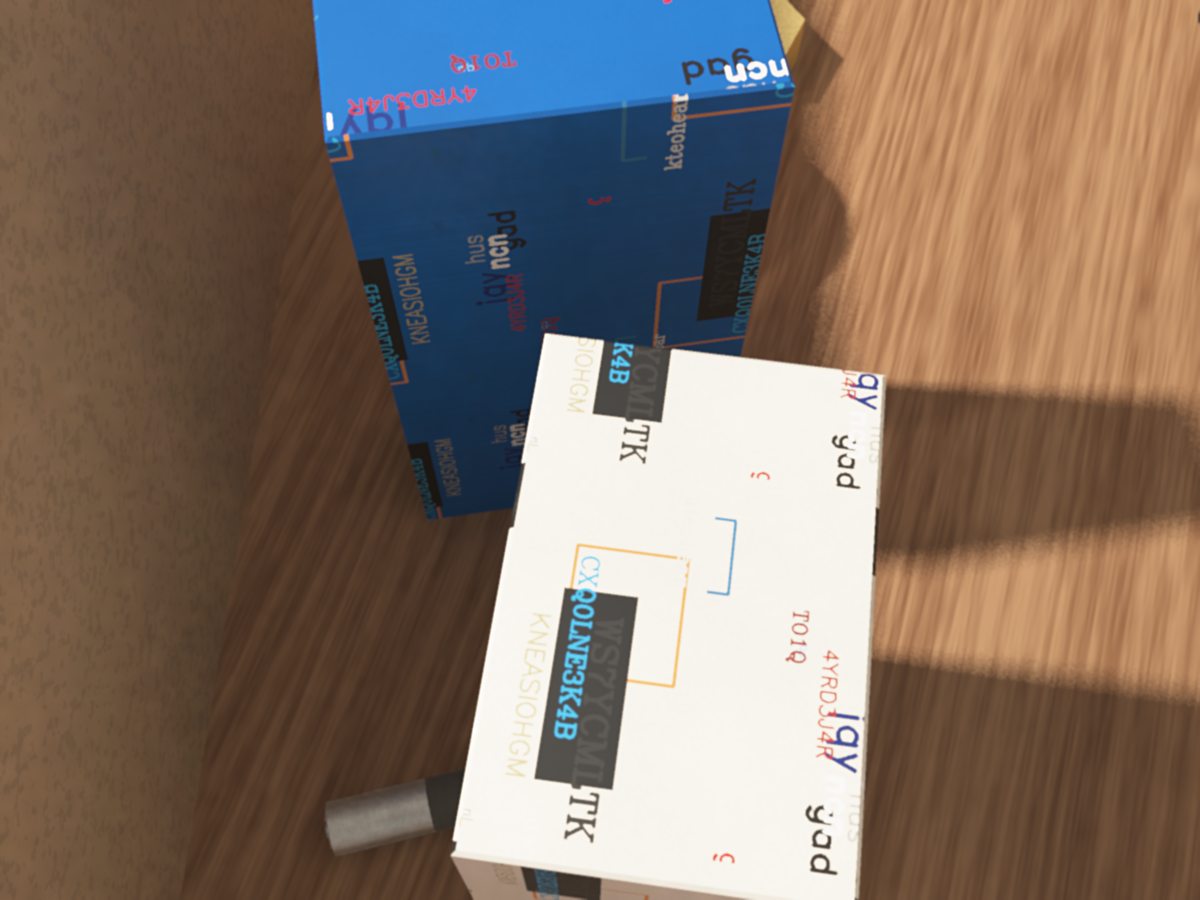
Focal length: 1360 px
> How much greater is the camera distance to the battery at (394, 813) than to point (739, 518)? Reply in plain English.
The battery at (394, 813) is 4.8 inches farther back.
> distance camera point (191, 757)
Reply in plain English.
The camera is 14.4 inches from point (191, 757).
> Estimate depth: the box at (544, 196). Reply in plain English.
10.8 inches, roughly.
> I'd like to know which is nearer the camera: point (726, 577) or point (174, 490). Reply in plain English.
Point (726, 577) is the nearer one.
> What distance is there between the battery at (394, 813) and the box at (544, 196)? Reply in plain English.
Best guess: 6.8 inches.
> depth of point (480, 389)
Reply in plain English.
13.4 inches.
